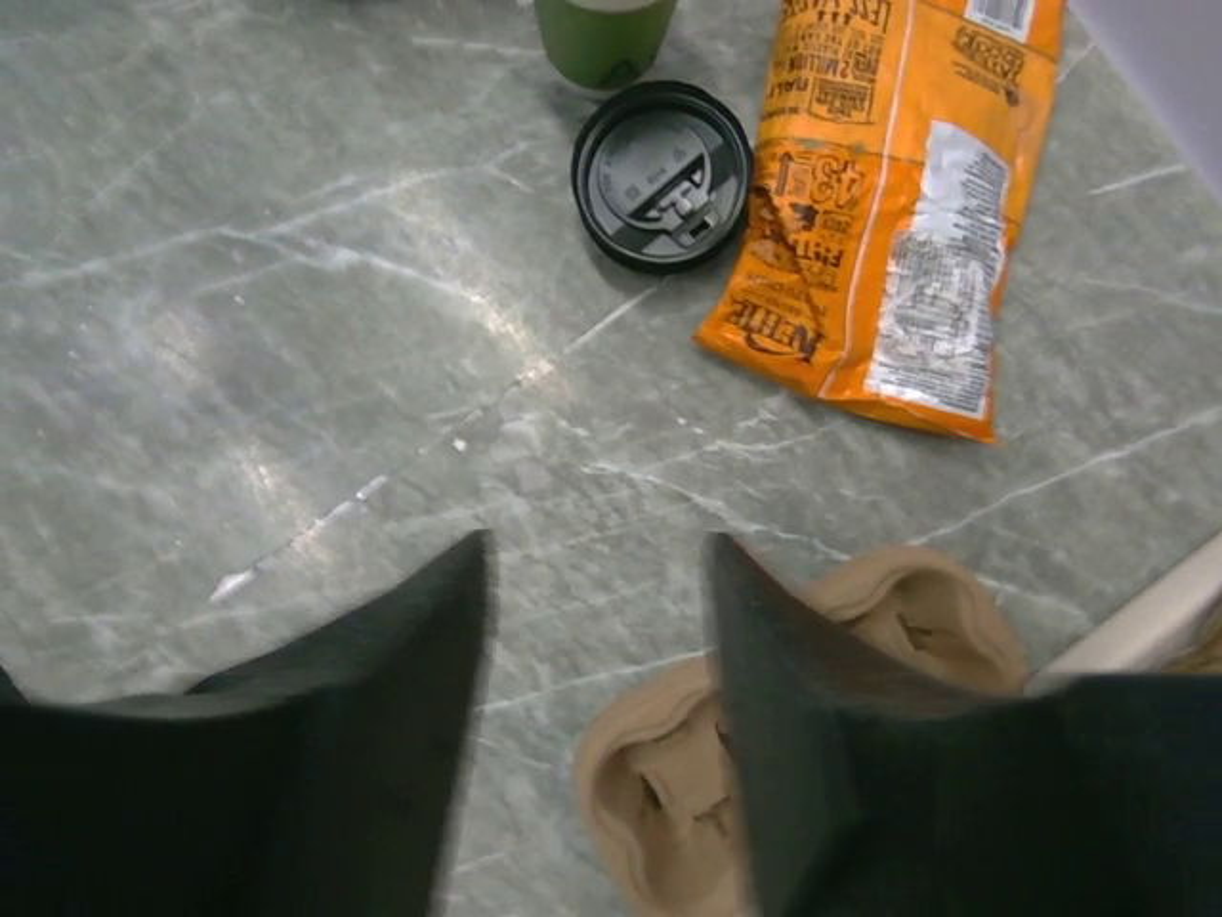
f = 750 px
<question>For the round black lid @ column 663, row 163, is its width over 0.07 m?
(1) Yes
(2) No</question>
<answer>1</answer>
